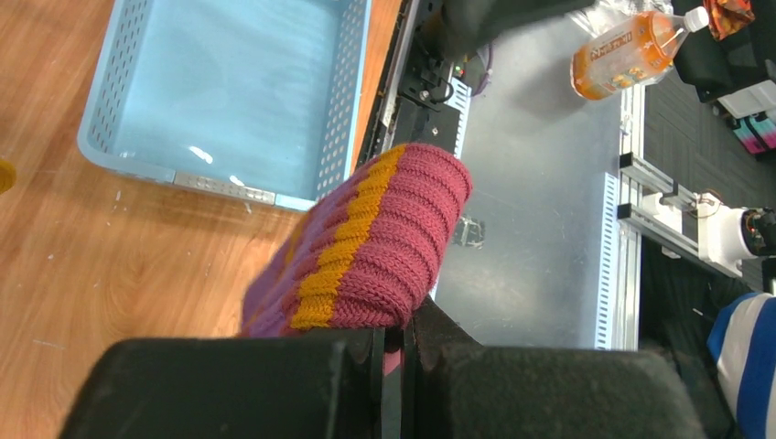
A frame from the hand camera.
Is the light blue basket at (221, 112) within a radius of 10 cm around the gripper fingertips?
No
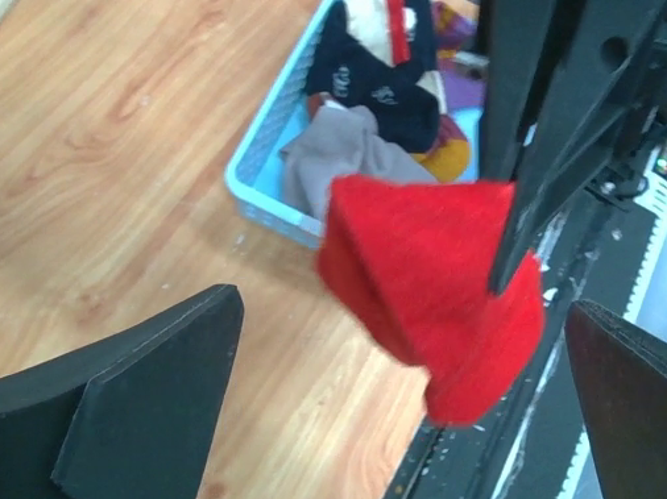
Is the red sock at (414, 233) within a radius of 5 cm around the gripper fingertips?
Yes
